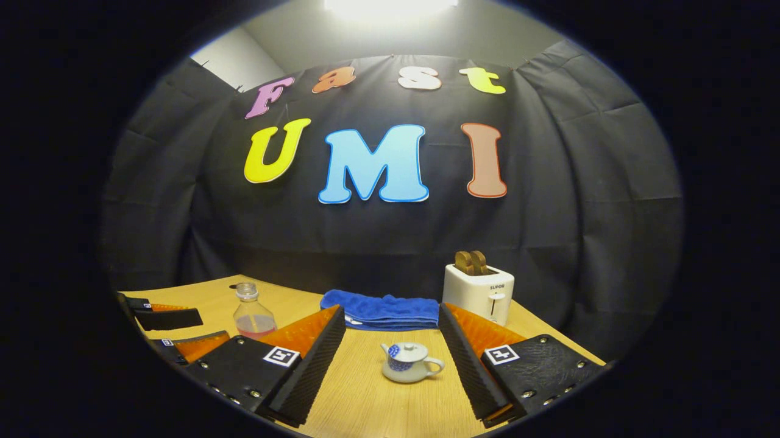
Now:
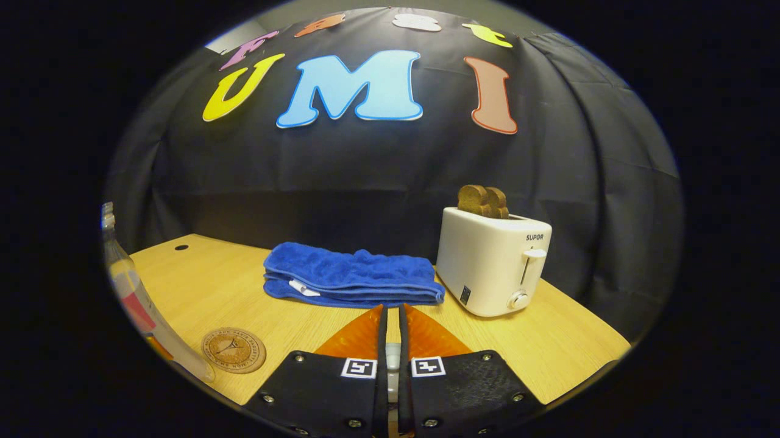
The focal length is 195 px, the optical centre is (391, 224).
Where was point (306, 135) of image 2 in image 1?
[343, 211]
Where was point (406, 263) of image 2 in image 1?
[419, 303]
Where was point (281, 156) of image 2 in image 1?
[325, 225]
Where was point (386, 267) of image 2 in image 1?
[405, 306]
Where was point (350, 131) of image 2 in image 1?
[376, 209]
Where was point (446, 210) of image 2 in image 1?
[446, 267]
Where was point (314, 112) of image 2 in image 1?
[348, 192]
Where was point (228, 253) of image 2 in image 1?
[281, 294]
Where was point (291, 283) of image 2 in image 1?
[342, 317]
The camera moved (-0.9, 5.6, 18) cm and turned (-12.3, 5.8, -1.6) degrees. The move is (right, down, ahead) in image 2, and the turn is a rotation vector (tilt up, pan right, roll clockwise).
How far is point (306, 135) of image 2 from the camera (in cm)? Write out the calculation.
Match in image 1: (343, 211)
Lens distortion: too large to triangulate
Estimated depth ~ 37.8 cm
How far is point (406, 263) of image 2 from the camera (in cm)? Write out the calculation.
Match in image 1: (419, 303)
Lens distortion: too large to triangulate
Estimated depth ~ 39.5 cm
